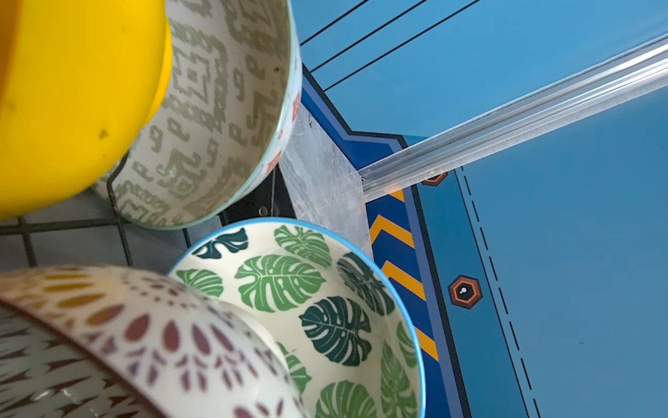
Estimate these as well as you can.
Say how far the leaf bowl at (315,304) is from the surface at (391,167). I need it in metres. roughly 0.473 metres
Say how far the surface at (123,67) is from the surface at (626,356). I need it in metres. roughly 0.534 metres
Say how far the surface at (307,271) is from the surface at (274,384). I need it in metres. roughly 0.108 metres
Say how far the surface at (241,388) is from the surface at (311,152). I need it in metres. roughly 0.390 metres
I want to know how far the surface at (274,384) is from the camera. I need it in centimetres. roughly 6.6 centimetres
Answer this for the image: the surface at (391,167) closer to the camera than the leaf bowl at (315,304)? no
